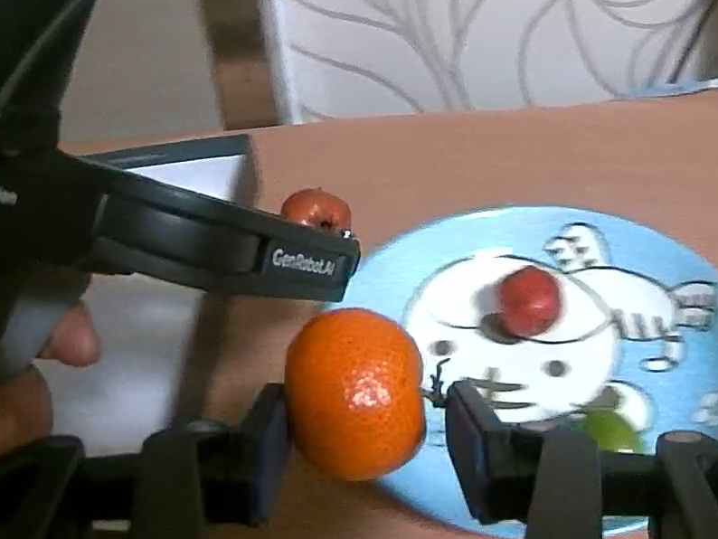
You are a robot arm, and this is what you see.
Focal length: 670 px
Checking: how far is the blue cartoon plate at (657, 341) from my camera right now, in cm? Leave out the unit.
30.8
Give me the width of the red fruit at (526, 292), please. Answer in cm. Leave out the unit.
2.9
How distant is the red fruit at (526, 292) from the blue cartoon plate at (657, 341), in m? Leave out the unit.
0.073
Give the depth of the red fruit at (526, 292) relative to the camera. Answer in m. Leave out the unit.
0.312
